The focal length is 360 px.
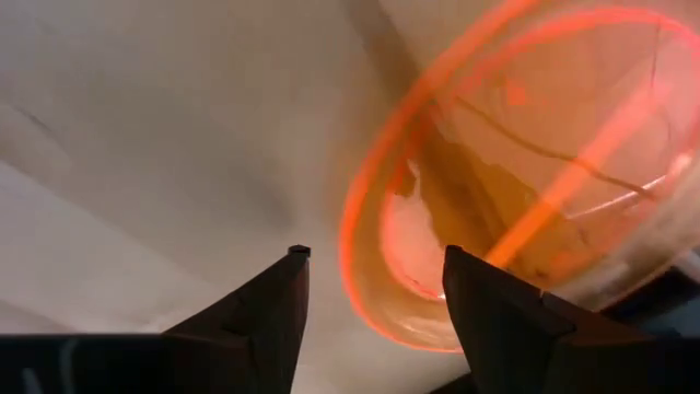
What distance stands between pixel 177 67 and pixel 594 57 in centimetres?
11.5

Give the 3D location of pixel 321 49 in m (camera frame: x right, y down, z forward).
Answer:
(-0.006, -0.036, 0.086)

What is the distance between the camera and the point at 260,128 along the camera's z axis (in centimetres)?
9.5

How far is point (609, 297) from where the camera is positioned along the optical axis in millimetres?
192

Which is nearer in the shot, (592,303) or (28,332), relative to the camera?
(28,332)

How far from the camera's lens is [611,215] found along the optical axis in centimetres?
15.4

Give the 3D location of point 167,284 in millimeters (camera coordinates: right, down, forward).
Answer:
(-62, 29, 123)

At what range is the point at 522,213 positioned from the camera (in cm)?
14.0

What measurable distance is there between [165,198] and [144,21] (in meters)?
0.047

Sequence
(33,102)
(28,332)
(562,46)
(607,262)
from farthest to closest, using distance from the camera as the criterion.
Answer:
(607,262)
(28,332)
(562,46)
(33,102)

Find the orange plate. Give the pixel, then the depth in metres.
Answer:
(514,176), 0.126 metres

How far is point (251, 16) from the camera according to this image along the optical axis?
0.258 ft

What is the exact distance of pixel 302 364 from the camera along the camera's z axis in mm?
176

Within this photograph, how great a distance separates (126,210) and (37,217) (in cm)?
2.2

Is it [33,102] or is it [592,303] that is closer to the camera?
[33,102]

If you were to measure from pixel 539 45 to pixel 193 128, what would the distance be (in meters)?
0.096

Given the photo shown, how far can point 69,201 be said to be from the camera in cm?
9.6

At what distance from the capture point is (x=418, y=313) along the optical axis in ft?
0.549
